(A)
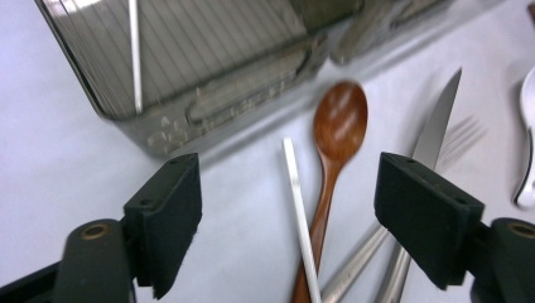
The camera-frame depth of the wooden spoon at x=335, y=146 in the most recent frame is 7.9 inches.
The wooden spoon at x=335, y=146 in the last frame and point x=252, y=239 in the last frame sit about 3.5 inches from each other.
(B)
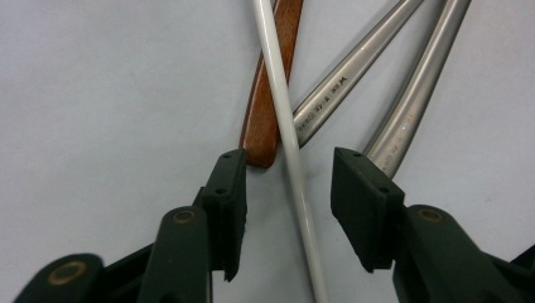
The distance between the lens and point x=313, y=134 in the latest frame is 4.8 inches.
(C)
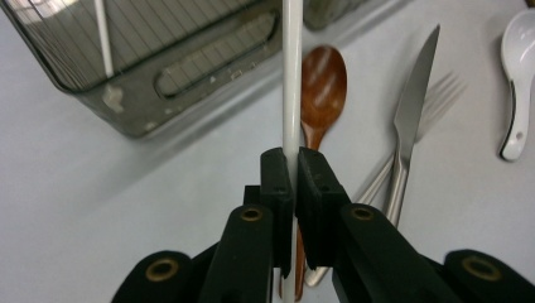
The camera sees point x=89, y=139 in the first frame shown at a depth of 7.4 inches.
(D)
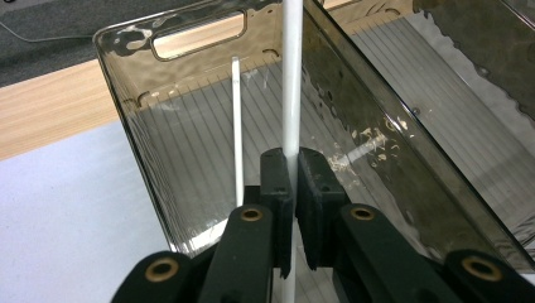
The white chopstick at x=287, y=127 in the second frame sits 4.4 inches from the camera.
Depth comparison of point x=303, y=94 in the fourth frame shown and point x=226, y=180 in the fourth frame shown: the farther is point x=303, y=94 in the fourth frame shown.
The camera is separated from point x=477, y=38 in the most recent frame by 10.5 inches.
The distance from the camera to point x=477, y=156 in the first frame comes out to 9.2 inches.
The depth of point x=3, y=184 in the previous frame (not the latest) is 6.8 inches.
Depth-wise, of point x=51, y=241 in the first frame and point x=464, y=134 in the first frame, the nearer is point x=51, y=241 in the first frame.
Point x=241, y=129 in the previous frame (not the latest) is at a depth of 8.0 inches.
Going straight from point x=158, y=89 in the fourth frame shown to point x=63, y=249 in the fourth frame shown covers 6.0 inches.
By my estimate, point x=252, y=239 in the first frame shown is 7.5 inches from the camera.
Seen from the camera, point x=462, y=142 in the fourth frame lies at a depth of 10.2 inches.
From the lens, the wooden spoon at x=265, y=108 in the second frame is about 4.4 inches away.
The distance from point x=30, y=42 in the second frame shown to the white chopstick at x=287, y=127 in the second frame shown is 4.1 inches.
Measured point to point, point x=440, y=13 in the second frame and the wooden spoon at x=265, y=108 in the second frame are 3.4 inches apart.
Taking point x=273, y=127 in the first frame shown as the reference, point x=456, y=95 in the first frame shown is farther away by 1.3 inches.
